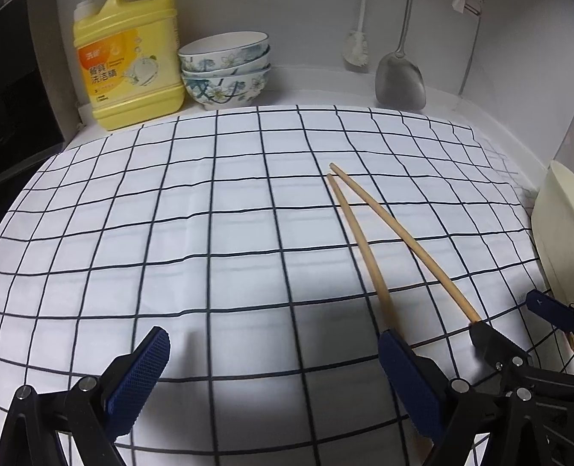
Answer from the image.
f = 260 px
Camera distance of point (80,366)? Approximately 0.104 m.
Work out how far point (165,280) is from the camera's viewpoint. Approximately 0.149 m.
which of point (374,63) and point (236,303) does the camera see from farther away Point (374,63).
